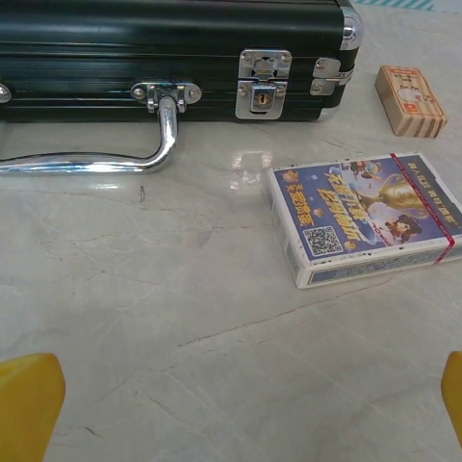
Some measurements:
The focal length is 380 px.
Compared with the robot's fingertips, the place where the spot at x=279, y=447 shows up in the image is lower.
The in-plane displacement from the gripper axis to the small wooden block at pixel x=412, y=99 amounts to 11 cm to the right and 4 cm up.
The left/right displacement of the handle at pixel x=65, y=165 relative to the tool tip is 9 cm to the left.
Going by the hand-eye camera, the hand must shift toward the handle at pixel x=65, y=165 up.
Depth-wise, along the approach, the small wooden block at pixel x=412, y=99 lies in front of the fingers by 19 cm.
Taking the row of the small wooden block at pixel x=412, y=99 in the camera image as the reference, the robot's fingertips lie below it.
